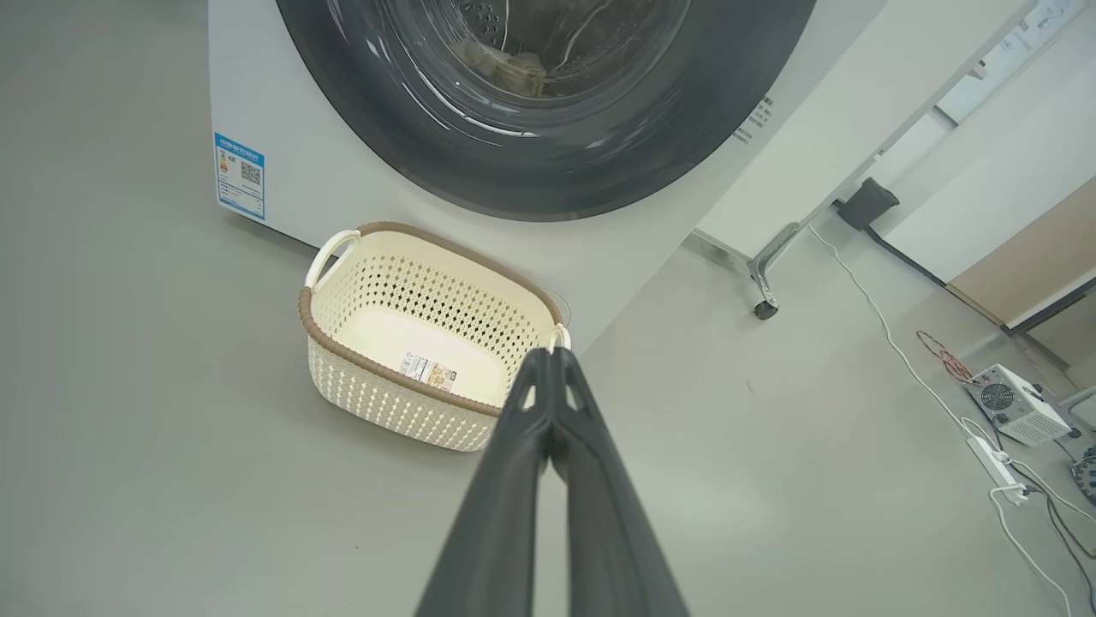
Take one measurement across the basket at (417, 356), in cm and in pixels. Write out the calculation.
Real span ≈ 24.6 cm
Edges: (386, 427), (465, 249)
Apparent span = sqrt((465 - 386)^2 + (427 - 249)^2) = 195 px
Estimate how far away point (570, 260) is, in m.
0.563
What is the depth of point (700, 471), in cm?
69.3
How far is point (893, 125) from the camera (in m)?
1.027
